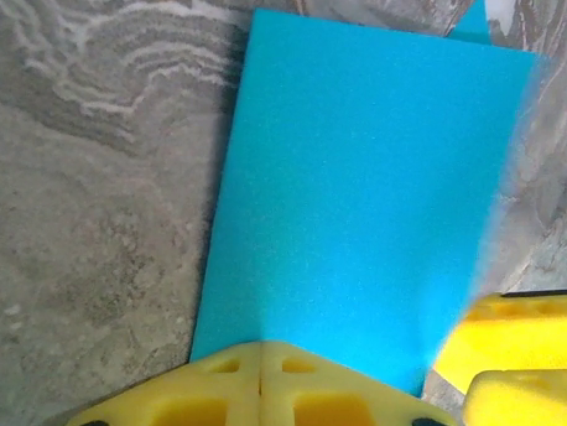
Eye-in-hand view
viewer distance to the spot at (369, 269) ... 11 cm
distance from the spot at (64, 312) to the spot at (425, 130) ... 8 cm
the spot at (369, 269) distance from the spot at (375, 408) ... 4 cm
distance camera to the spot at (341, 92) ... 8 cm
